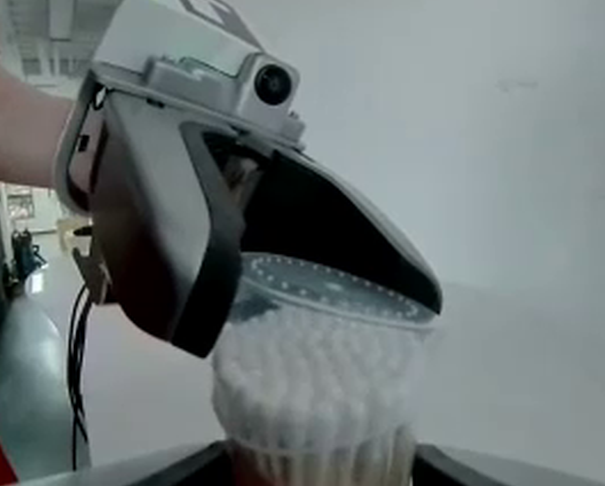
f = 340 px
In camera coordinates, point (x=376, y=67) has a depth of 64 centimeters.
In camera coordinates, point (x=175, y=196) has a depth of 6 centimeters.
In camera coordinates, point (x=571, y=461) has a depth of 17 centimeters.
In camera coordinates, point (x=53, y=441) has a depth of 124 centimeters.
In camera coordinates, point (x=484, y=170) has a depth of 49 centimeters.
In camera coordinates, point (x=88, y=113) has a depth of 12 centimeters.
